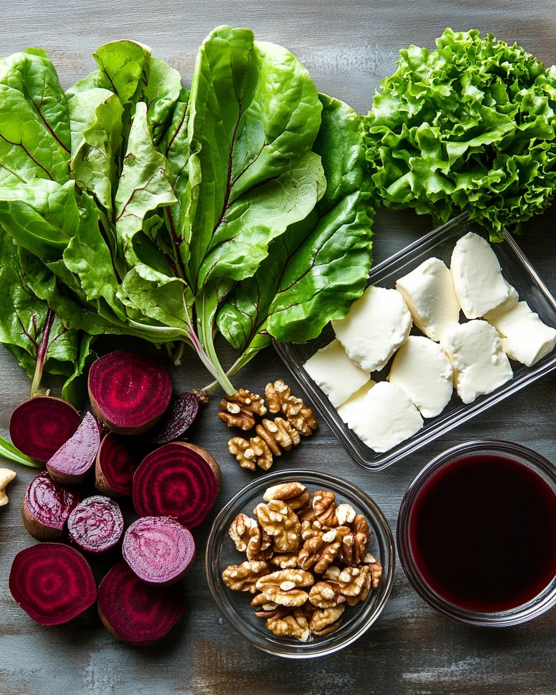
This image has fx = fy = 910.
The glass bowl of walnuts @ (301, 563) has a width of 110 mm.
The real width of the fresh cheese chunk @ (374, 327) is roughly 48 mm.
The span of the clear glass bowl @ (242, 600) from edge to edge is 110 mm.
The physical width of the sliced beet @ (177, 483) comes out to 52 mm.
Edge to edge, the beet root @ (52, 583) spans 53 mm.
